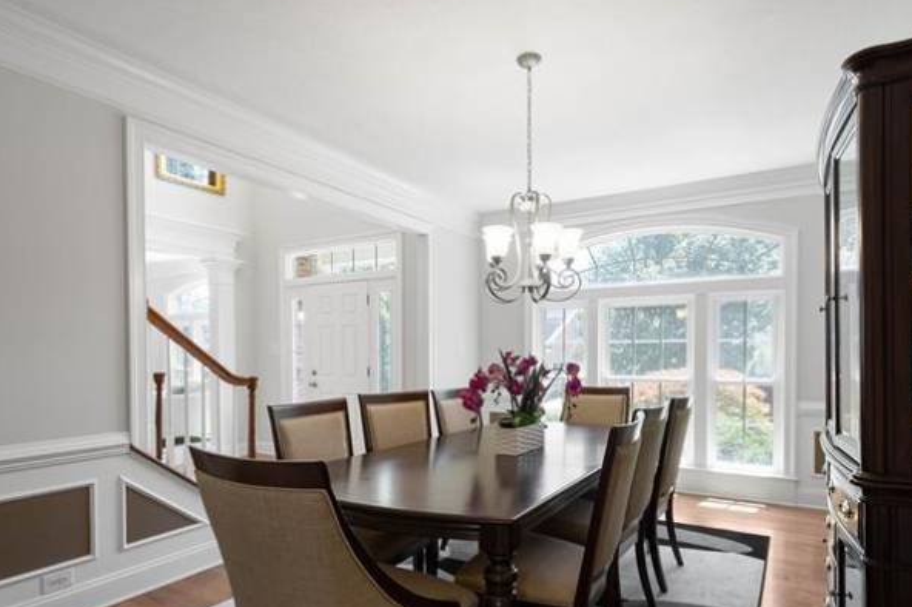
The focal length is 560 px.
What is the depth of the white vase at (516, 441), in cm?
257.2
